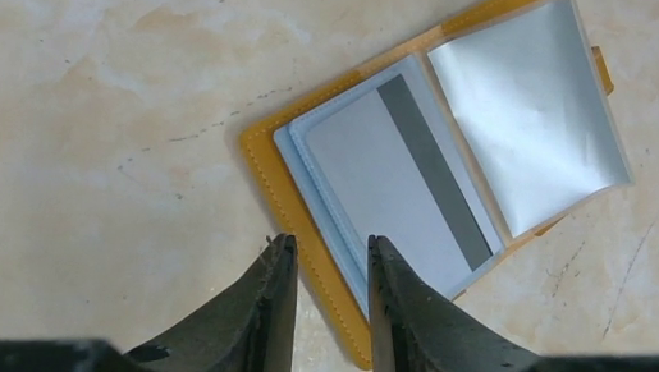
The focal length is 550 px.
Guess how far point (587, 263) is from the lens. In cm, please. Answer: about 26.8 centimeters
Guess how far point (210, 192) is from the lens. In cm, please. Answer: about 19.6 centimeters
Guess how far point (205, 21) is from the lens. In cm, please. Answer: about 19.4 centimeters
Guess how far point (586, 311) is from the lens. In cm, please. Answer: about 26.8 centimeters
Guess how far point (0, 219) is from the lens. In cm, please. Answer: about 17.0 centimeters
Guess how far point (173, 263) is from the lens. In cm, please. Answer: about 19.1 centimeters
